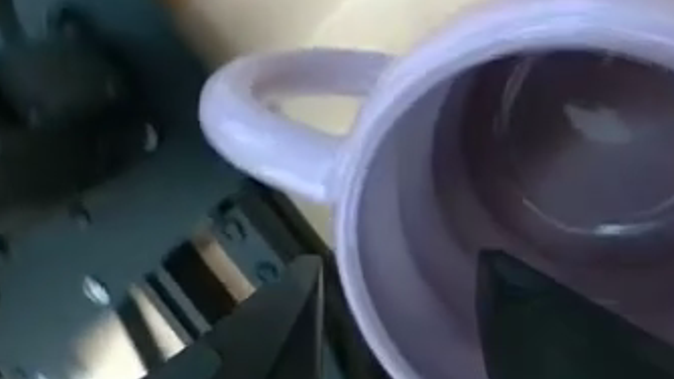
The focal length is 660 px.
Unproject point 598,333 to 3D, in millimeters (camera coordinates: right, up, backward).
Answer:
(29, -16, -74)

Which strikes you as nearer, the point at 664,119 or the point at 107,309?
the point at 664,119

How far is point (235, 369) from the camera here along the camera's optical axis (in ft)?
0.220

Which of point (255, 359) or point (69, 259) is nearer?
point (255, 359)

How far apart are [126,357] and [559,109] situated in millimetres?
233

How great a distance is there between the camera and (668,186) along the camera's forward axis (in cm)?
17.3

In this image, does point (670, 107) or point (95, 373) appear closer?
point (670, 107)

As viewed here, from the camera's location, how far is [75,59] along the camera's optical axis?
0.669ft

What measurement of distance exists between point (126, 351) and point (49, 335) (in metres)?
0.035

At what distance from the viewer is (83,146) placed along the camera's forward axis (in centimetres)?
21.3

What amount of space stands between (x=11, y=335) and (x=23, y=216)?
0.134m

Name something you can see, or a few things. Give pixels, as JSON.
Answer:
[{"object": "handle", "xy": [269, 119]}]

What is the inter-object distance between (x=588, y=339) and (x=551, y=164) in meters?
0.119

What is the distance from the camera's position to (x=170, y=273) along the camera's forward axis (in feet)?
0.859

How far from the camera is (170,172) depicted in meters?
0.241

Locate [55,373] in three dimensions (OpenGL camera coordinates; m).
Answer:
(-0.137, -0.090, -0.320)

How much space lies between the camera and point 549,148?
184mm

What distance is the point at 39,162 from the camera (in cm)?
19.9
